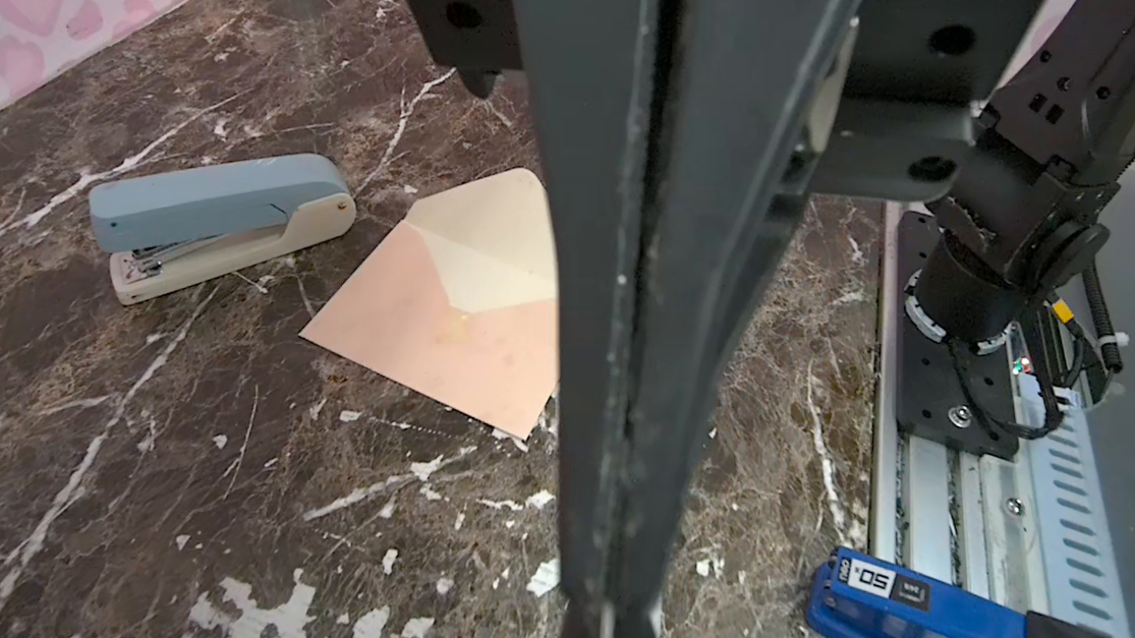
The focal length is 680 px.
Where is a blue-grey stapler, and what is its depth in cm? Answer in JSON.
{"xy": [183, 227], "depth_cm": 42.5}
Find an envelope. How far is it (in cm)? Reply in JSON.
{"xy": [441, 316], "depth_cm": 45.2}
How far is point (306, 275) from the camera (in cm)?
46.7
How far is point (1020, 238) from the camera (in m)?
0.377
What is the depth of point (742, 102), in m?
0.073
